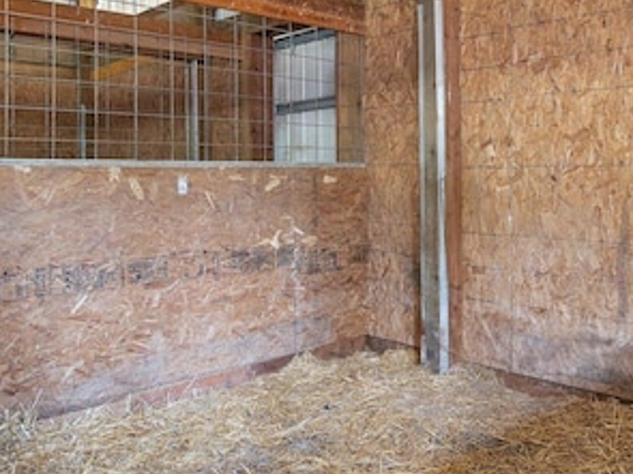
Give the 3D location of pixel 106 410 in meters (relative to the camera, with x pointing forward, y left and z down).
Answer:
(3.22, 0.88, 0.74)

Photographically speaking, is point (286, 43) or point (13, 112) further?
point (13, 112)

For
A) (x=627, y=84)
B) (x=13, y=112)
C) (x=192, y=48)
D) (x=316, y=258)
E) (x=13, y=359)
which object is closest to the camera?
(x=627, y=84)

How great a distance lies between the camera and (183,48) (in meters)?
4.53

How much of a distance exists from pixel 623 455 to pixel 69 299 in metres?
2.35

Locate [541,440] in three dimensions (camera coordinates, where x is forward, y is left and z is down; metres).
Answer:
(2.58, -0.89, 0.80)

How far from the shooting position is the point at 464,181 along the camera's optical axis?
131 inches

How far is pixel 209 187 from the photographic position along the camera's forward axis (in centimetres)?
344

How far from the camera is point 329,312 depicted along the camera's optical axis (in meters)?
3.89

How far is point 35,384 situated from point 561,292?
2.27 metres

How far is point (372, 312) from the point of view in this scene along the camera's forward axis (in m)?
4.00

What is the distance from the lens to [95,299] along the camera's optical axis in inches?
126

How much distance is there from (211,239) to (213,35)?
1849 mm

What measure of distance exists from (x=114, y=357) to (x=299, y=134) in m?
2.09

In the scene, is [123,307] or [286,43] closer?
[123,307]

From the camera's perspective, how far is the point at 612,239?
270 centimetres

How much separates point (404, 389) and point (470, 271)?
0.66m

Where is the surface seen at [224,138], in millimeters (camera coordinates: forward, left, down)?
(5240, 670, -766)

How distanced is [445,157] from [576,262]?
0.86 m

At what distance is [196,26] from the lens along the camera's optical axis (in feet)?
14.9

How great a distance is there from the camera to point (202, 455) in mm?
2755

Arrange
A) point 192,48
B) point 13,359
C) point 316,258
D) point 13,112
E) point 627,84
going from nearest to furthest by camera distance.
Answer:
point 627,84 < point 13,359 < point 316,258 < point 192,48 < point 13,112
